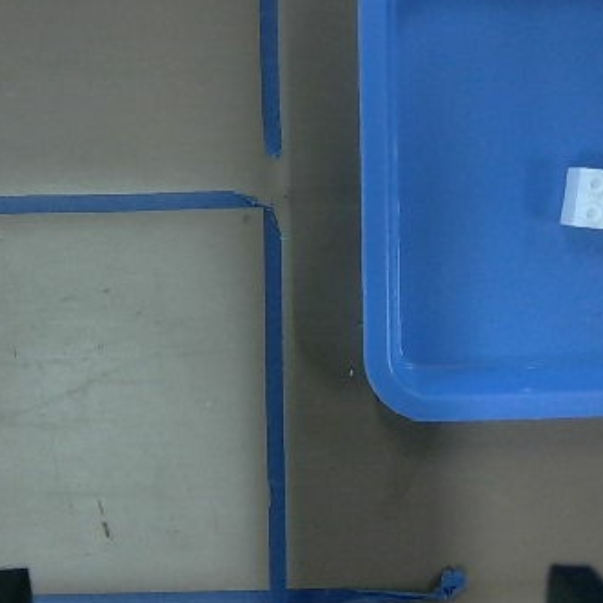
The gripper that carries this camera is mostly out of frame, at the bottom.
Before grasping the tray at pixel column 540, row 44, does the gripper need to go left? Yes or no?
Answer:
No
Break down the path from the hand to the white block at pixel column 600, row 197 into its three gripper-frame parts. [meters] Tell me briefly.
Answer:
Approximately 0.191 meters right, 0.067 meters up and 0.307 meters forward.
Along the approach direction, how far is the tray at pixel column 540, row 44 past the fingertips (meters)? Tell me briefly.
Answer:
0.325 meters more.
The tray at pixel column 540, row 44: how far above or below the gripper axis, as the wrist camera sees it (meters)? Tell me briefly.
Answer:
I'd say 0.152 meters up.
